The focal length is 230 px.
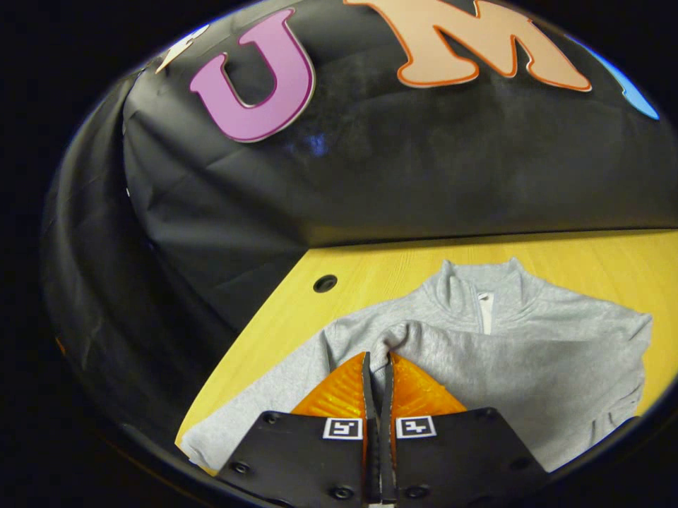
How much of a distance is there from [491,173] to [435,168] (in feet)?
0.323

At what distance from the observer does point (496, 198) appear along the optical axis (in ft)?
1.028

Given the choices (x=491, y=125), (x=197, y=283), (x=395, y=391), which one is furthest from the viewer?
(x=197, y=283)

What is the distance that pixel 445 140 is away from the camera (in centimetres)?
28.9

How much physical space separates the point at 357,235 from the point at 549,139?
44.6cm

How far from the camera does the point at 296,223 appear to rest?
51.2cm

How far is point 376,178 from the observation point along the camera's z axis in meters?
0.383

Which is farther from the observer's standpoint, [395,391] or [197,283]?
[197,283]

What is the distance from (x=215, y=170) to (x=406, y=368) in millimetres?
550

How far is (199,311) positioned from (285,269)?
445 millimetres

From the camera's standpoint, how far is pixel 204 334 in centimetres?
72.5

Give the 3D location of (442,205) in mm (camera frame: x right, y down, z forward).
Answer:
(184, -101, 371)

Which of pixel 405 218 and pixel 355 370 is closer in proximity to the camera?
pixel 355 370

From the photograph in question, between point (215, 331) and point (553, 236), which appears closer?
point (553, 236)

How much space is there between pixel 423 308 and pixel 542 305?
0.170 m

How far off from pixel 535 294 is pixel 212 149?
2.214 ft

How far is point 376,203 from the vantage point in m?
0.421

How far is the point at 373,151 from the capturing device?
0.347 metres

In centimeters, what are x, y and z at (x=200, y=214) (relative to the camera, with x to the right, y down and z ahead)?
(-38.0, -11.9, 52.1)

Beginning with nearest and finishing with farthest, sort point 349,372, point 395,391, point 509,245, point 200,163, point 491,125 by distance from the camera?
1. point 395,391
2. point 349,372
3. point 491,125
4. point 509,245
5. point 200,163

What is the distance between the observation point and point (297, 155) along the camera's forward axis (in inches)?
15.27

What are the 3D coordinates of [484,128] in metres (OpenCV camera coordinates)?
(0.211, -0.228, 0.245)

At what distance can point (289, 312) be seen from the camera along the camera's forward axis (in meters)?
0.447
